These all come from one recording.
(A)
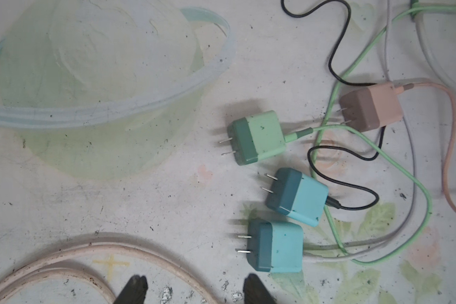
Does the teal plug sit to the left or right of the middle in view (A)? right
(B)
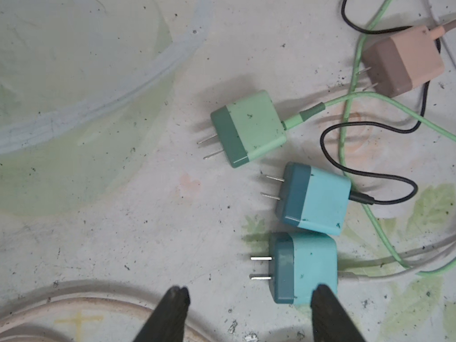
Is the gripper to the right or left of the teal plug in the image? left
